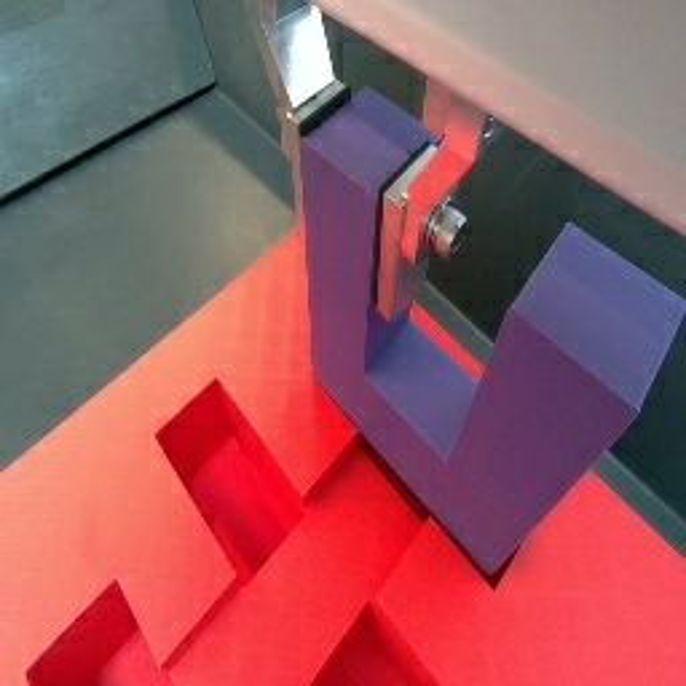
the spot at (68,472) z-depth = 175 mm.
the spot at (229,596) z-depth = 162 mm.
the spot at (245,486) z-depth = 223 mm.
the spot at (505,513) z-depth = 133 mm.
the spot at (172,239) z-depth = 312 mm.
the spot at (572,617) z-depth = 156 mm.
